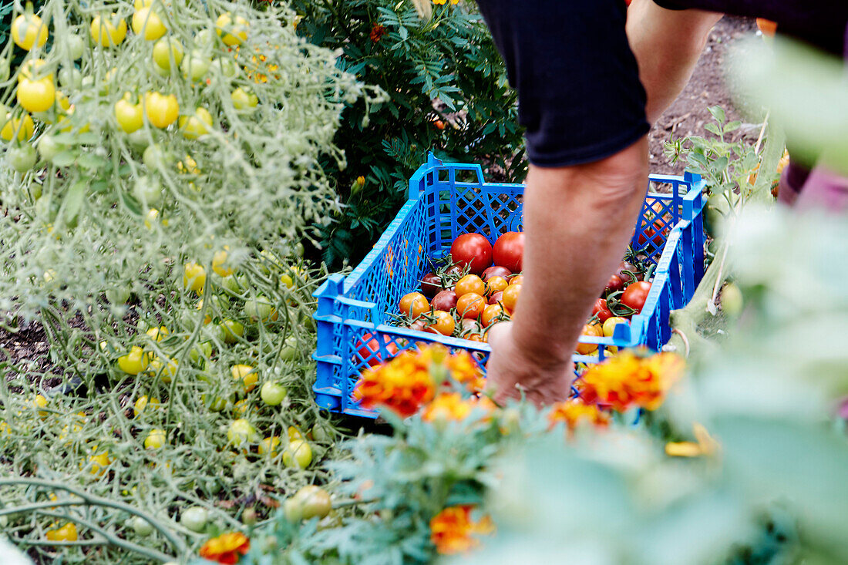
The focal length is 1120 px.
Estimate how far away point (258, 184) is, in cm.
77.1
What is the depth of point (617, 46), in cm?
78.1
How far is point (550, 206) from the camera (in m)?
0.828
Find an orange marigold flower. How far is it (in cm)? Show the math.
Position in the image: (632, 380)
Opposite edges: (580, 389), (681, 371)
Apparent span = sqrt((681 - 580)^2 + (389 - 371)^2) = 103 px
Actual span ≈ 6.4 cm
Depth = focal length * actual span / apparent span = 1120 * 6.4 / 103 = 69.6 cm
